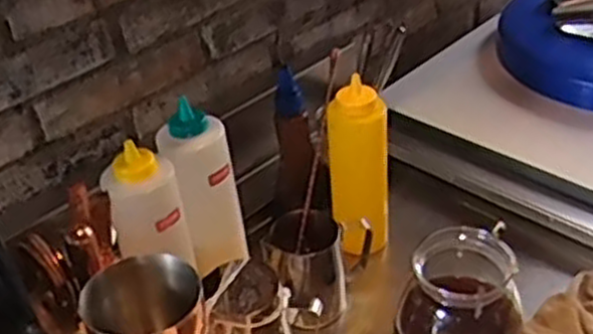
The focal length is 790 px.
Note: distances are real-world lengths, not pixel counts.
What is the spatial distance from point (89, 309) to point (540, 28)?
82.0 centimetres

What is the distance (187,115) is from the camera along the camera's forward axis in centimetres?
79.2

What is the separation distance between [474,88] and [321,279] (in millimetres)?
462

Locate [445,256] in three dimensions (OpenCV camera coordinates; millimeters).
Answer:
(153, 91, 806)

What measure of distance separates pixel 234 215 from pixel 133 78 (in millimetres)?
200

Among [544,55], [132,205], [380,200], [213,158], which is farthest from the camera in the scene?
[544,55]

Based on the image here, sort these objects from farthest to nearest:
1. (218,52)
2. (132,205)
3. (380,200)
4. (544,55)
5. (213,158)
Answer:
(544,55) > (218,52) > (380,200) > (213,158) > (132,205)

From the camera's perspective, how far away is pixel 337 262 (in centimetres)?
83.3

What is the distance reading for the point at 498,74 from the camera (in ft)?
3.87

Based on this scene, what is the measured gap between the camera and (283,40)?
106.0 cm

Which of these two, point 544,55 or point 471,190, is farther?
point 544,55

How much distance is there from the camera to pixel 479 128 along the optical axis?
3.841 feet

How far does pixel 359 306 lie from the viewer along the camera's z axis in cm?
85.9

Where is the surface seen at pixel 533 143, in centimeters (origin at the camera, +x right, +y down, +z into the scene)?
(34.4, -3.4, 113.5)

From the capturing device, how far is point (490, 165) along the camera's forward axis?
100.2cm

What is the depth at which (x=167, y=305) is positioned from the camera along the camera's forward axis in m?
0.64

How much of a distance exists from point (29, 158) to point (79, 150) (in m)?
0.06

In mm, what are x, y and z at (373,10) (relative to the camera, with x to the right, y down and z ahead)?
(116, -235, 1179)

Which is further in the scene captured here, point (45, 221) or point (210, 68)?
point (210, 68)

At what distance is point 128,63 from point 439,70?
0.49 m

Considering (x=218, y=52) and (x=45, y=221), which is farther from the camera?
(x=218, y=52)

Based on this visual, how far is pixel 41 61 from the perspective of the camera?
81.5cm

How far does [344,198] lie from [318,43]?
301 millimetres
